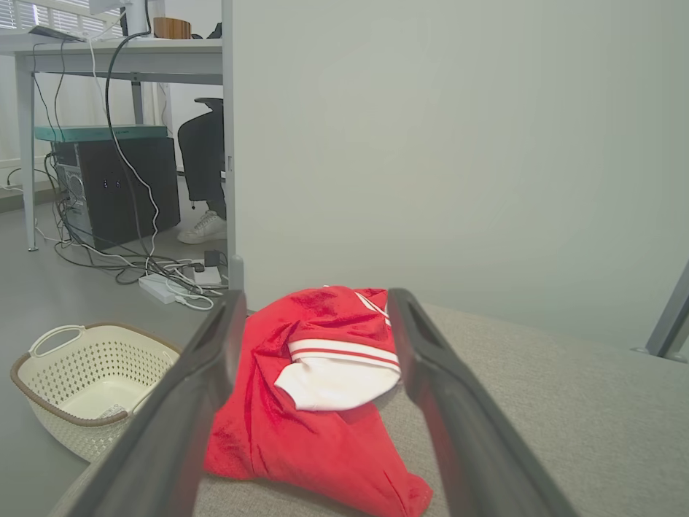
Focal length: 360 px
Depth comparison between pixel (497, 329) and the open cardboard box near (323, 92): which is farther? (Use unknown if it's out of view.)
unknown
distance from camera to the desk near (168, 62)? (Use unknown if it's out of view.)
roughly 946 mm
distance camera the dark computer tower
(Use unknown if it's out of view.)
roughly 1548 mm
